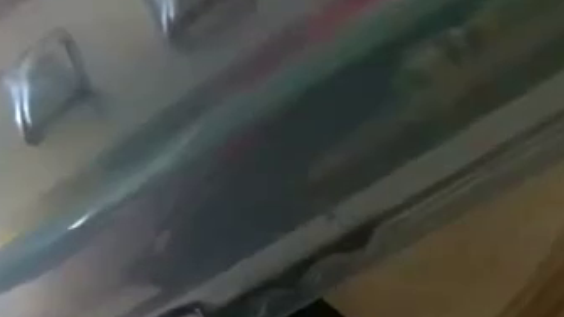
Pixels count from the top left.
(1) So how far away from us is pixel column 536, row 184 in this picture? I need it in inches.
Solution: Roughly 4.2 inches.
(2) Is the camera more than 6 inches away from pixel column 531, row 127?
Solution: No.
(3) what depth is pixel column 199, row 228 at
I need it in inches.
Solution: Somewhere near 3.6 inches.
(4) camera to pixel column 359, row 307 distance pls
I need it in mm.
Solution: Approximately 109 millimeters.
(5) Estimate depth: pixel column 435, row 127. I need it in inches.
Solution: Its depth is about 3.6 inches.
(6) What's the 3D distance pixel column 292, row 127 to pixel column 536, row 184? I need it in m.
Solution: I'd say 0.050 meters.
